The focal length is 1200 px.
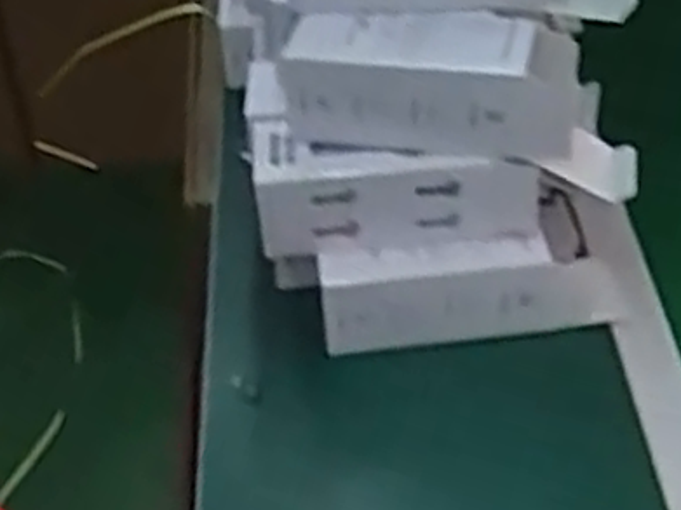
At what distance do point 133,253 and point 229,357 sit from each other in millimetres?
1127

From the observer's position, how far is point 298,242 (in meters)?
0.85

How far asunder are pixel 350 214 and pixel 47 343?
1.28 meters

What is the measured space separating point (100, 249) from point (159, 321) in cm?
15.6

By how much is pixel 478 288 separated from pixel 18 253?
1.33m

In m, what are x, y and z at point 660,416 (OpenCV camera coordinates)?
(0.219, 0.111, 0.827)

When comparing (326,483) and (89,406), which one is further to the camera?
(89,406)

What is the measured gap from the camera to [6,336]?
6.593 ft

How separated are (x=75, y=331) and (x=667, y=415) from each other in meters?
1.35

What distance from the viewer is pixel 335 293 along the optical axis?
2.832ft

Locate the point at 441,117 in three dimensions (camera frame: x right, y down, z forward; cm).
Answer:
(6.9, -9.3, 81.2)

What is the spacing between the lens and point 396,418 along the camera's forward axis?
868 millimetres

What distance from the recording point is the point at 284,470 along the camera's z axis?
85.6cm

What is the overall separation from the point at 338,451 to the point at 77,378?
3.980ft

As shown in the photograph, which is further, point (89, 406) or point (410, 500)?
point (89, 406)

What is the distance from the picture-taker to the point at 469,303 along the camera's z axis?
85.8cm

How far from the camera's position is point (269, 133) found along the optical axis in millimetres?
847

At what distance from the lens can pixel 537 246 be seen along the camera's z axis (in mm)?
848

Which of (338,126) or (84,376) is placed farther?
(84,376)

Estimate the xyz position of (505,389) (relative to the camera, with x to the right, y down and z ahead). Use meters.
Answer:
(0.119, 0.097, 0.872)

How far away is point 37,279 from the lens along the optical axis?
2.02 metres
